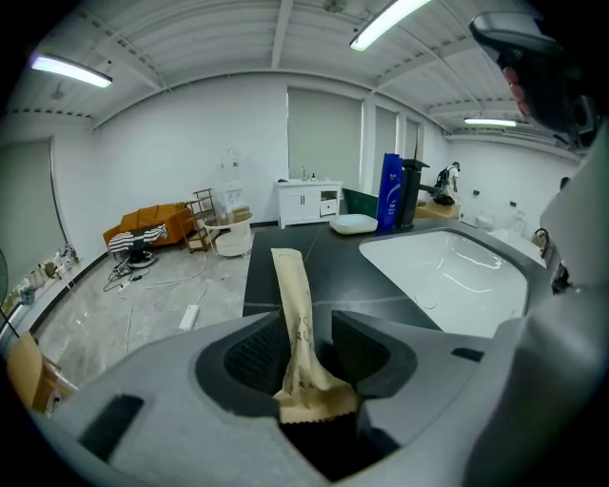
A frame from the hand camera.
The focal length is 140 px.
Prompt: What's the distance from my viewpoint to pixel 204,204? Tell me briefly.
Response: Approximately 224 centimeters.

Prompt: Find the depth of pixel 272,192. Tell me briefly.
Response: It's 249 centimeters away.

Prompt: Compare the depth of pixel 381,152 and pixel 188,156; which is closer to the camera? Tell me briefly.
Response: Pixel 188,156, by the look of it.

